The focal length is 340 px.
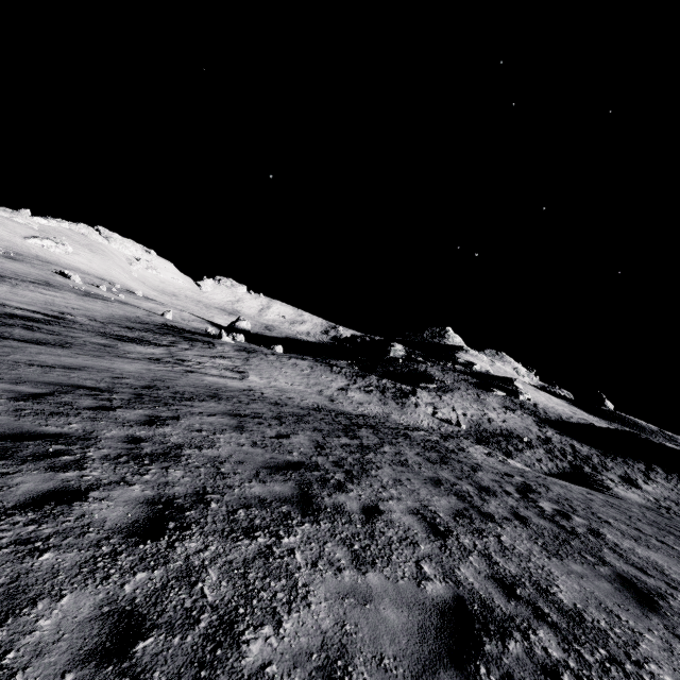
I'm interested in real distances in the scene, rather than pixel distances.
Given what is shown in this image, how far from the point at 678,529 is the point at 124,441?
16.6 m

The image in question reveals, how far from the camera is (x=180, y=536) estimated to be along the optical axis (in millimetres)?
3395

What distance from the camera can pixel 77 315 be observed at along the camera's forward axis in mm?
24750

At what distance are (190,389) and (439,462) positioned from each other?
9.11m

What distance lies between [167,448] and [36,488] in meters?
2.26

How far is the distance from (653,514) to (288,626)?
17.6m

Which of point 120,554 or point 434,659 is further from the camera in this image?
point 120,554

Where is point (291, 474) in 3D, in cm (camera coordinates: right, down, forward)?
(-88, 245, 621)

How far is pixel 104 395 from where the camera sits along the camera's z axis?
818cm

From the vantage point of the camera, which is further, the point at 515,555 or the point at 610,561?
the point at 610,561

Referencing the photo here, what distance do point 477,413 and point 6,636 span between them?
32.1m

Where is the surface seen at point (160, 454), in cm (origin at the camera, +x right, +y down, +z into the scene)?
(-287, 183, 545)

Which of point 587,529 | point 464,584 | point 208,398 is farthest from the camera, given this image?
point 208,398

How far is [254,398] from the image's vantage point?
14422 millimetres

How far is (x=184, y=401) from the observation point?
1013cm

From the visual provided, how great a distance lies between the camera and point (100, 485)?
156 inches

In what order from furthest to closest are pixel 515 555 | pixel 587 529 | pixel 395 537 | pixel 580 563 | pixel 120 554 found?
1. pixel 587 529
2. pixel 580 563
3. pixel 515 555
4. pixel 395 537
5. pixel 120 554

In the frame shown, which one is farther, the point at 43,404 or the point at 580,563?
the point at 43,404

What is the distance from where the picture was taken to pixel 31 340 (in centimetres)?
1269

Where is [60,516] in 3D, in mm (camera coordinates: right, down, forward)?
(-2617, 1653, 3178)

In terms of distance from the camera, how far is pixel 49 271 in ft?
185

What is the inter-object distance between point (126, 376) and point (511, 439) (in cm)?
2496

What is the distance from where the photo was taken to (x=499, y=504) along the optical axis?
8141mm
